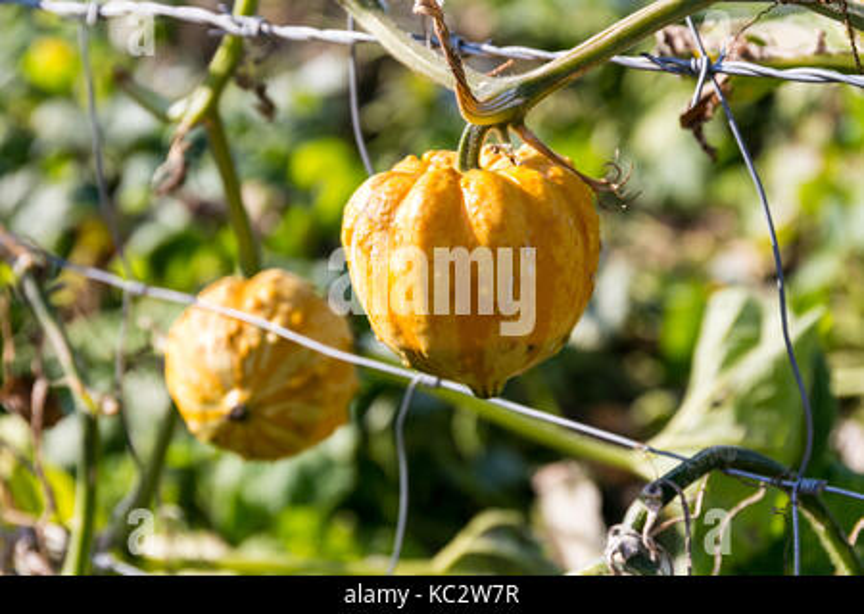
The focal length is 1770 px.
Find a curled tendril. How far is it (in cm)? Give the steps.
Location: (596, 185)
Opposite edges: (511, 125), (638, 194)
Apparent size = sqrt((638 - 511)^2 + (194 - 125)^2) = 145 px
Actual size ≈ 4.6 cm
Depth = focal length * actual size / apparent size = 1770 * 4.6 / 145 = 56.2 cm
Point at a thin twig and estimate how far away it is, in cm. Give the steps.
Location: (728, 520)
Opposite edges: (711, 574), (761, 484)
Apparent size = sqrt((761 - 711)^2 + (574 - 484)^2) = 103 px
Actual size ≈ 3.5 cm
Depth = focal length * actual size / apparent size = 1770 * 3.5 / 103 = 60.1 cm
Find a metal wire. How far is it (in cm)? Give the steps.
Location: (778, 271)
Opposite edges: (690, 18), (797, 574)
Apparent size = sqrt((797 - 690)^2 + (574 - 18)^2) = 566 px
Actual size ≈ 19.0 cm
Depth = focal length * actual size / apparent size = 1770 * 19.0 / 566 = 59.4 cm
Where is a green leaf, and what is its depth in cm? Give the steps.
Location: (745, 380)
Opposite edges: (722, 444), (772, 298)
Apparent size = sqrt((772 - 722)^2 + (444 - 298)^2) = 154 px
Actual size ≈ 7.4 cm
Depth = focal length * actual size / apparent size = 1770 * 7.4 / 154 = 85.1 cm
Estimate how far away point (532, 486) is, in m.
1.12
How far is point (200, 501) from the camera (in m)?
1.05
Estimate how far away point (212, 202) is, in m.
1.16
